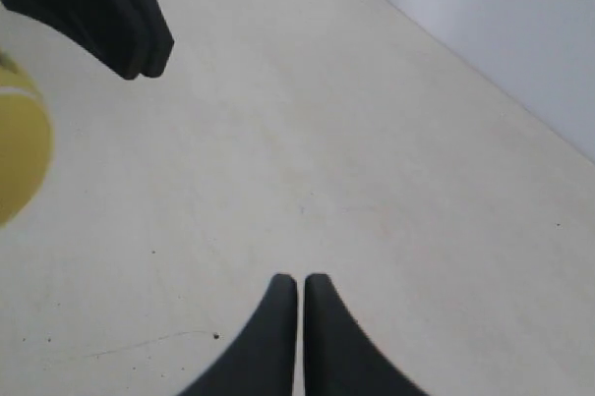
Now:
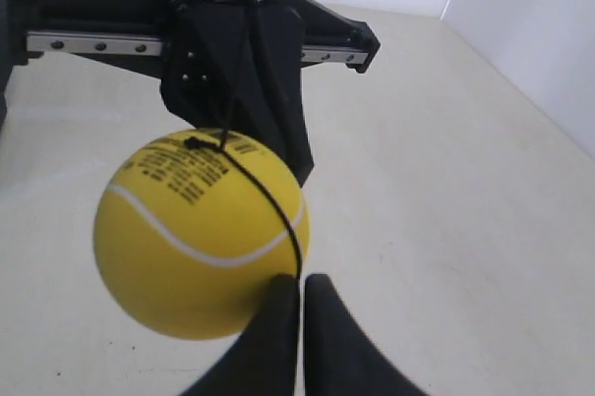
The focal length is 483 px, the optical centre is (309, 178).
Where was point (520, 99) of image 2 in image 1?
[428, 40]
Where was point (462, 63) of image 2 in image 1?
[370, 10]
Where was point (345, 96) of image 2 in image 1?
[254, 56]
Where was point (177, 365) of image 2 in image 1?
[99, 348]
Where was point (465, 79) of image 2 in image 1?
[374, 25]
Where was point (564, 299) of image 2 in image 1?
[478, 222]
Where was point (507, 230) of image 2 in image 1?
[423, 166]
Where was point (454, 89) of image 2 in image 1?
[364, 37]
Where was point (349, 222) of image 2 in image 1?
[269, 180]
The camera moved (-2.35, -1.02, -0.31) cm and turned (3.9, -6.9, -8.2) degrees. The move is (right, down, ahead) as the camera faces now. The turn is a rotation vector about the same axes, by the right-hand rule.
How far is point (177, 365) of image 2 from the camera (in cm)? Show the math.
Same point in image 1: (99, 348)
Lens distortion: small
Corrected for the turn = (99, 348) rotated by (-3.9, 6.9, 8.2) degrees = (137, 350)
Disparity in x = 137 - 177 = -40 px
Pixels from centre = 137 - 309 = -172 px
Depth = (focal length * move right - pixels from centre * move ahead) / disparity = (483 * (-2.35) - (-172) * (-0.31)) / (-40) = (-1135.05 - 53.32) / (-40) = -1188.37 / (-40) = 29.7 cm
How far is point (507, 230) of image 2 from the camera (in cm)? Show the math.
Same point in image 1: (423, 166)
Lens distortion: small
Corrected for the turn = (423, 166) rotated by (-3.9, 6.9, 8.2) degrees = (485, 220)
Disparity in x = 485 - 507 = -22 px
Pixels from centre = 485 - 309 = 176 px
Depth = (focal length * move right - pixels from centre * move ahead) / disparity = (483 * (-2.35) - 176 * (-0.31)) / (-22) = (-1135.05 - (-54.56)) / (-22) = -1080.49 / (-22) = 49.1 cm
